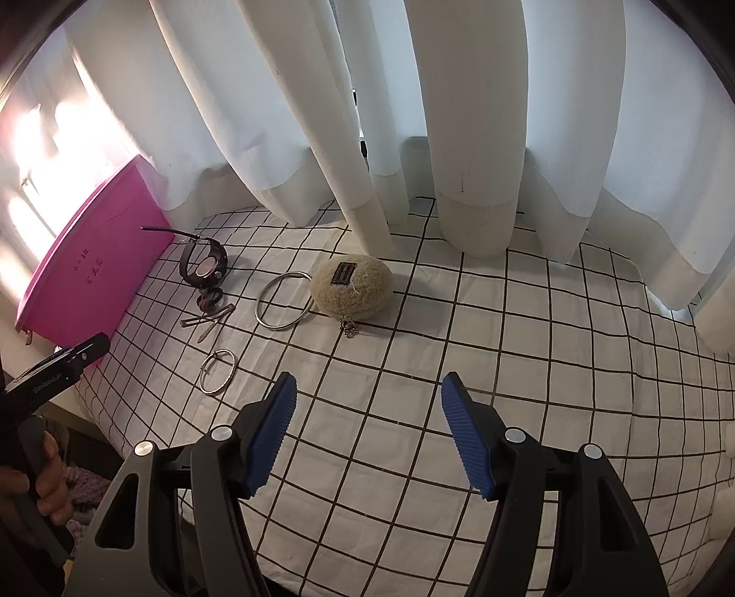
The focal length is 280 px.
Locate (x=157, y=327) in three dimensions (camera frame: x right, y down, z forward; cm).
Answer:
(-29.9, 2.0, 31.7)

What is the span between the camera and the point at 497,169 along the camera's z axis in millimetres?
187

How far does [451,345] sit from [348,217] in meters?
0.15

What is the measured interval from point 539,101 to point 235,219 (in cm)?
44.8

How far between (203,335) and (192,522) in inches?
8.27

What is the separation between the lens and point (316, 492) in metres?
0.18

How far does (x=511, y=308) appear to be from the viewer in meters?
0.23

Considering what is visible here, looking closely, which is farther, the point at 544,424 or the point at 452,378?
the point at 544,424

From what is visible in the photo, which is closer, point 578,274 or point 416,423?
point 416,423

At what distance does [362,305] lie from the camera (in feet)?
0.77

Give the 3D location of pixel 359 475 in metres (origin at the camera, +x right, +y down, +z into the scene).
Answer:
(-0.007, 0.122, 0.187)

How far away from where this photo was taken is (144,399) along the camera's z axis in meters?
0.26

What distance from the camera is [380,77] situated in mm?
178

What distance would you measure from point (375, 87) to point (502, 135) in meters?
0.11

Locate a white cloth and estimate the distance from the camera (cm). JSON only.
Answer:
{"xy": [506, 349], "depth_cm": 21.6}

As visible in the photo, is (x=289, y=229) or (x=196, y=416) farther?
(x=289, y=229)

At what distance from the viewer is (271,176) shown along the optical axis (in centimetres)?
29.0

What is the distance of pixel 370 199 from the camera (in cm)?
23.9
